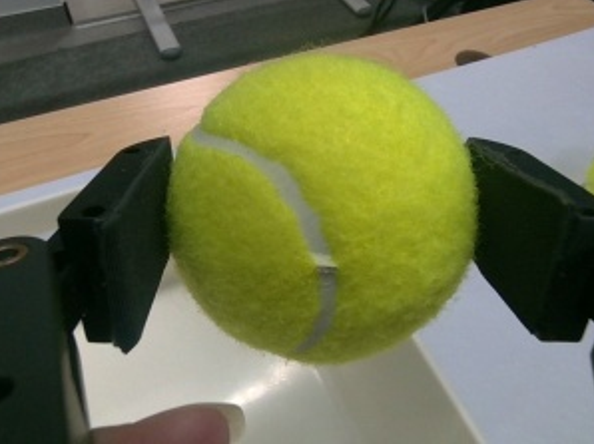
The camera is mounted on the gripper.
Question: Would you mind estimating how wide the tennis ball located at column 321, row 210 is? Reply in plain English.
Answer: 5.4 cm, roughly.

